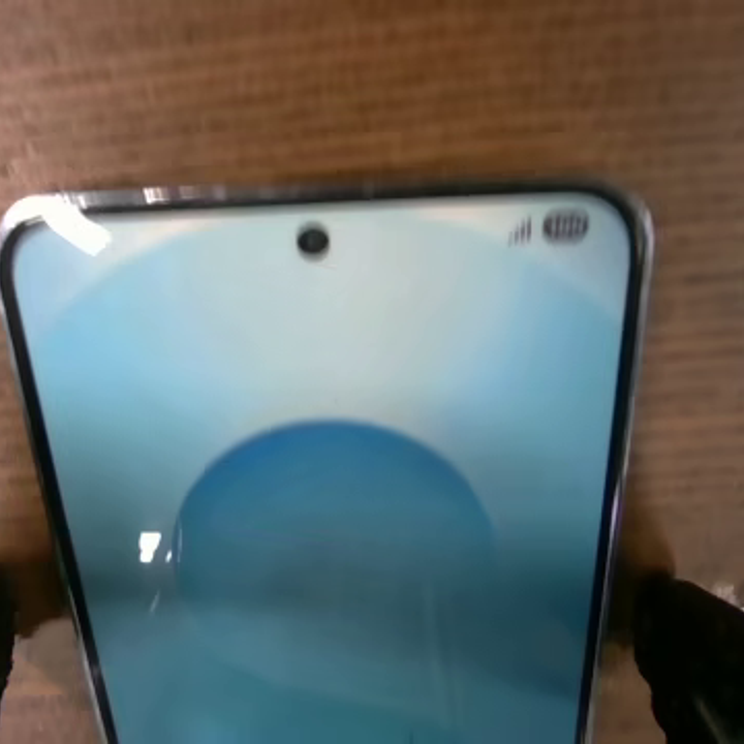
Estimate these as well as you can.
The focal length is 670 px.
(1) Find the distance between the phone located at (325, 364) and the camera. Use mm.
Solution: 82 mm
(2) What translation, sideways and vertical only, points the jaws at the phone (mm)?
Solution: left 1 mm, up 37 mm
